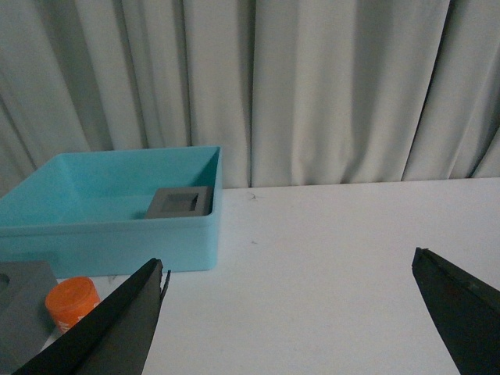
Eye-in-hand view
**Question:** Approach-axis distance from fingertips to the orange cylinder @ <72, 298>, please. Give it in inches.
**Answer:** 5.6 in

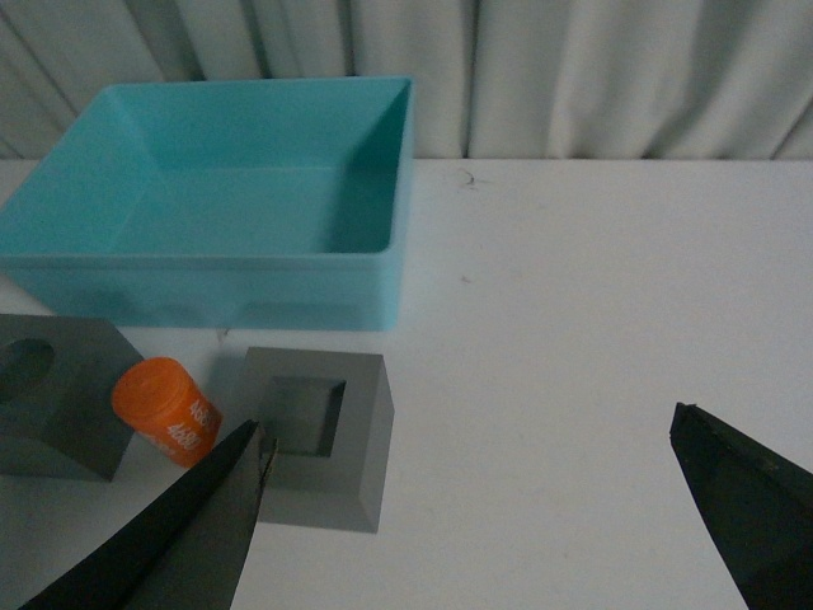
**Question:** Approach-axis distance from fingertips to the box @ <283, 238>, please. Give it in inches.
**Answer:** 14.9 in

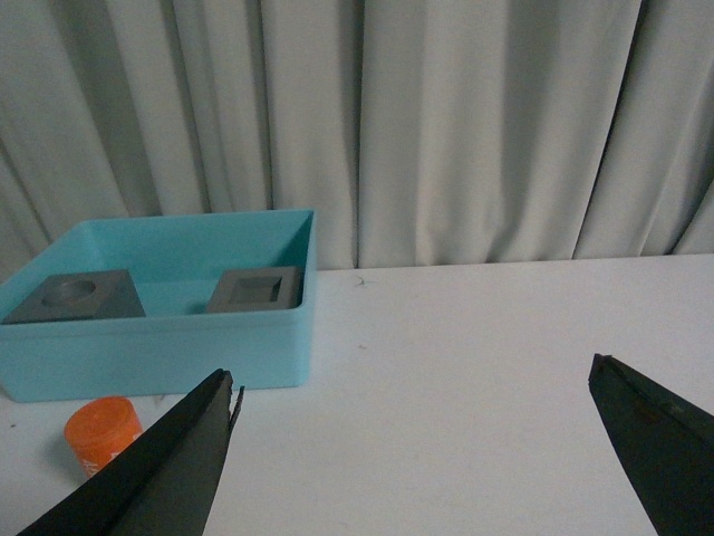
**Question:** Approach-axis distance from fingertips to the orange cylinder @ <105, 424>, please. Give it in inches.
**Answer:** 5.6 in

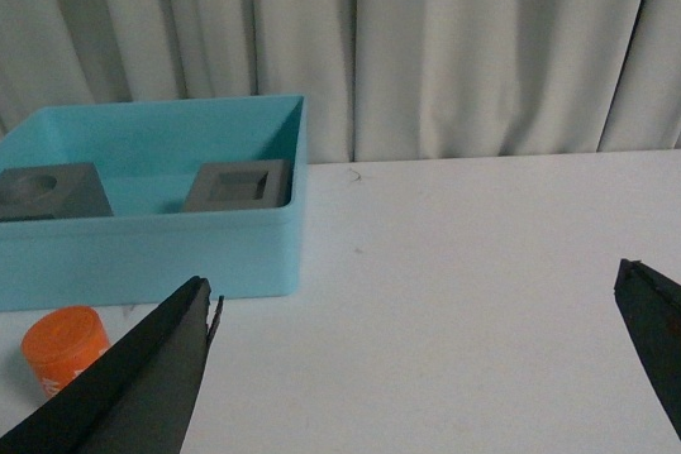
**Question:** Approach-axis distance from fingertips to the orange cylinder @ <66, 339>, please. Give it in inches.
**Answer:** 5.6 in

